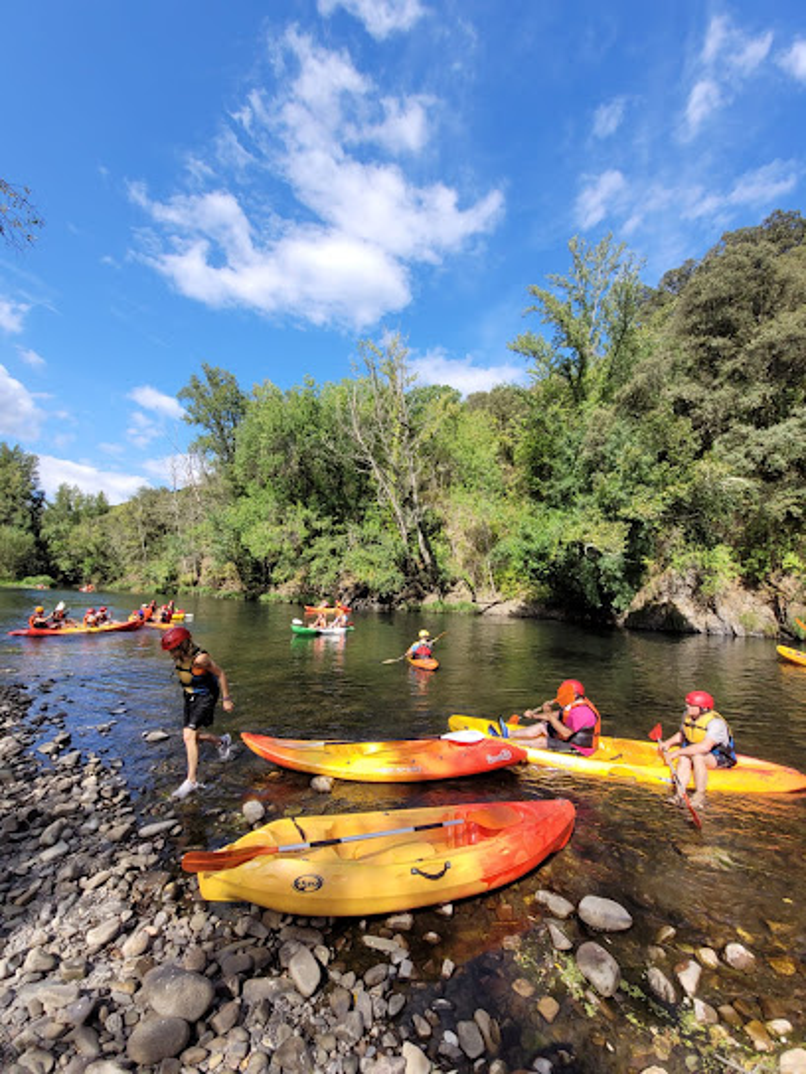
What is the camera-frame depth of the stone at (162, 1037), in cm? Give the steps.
Edges: (128, 1040), (189, 1040)
Actual size across the line of sight: about 34.0 cm
Size in the image = 189 - 128 = 61 px
Focal length: about 500 px
Depth = focal length * actual size / size in the image = 500 * 34.0 / 61 = 278.7 cm
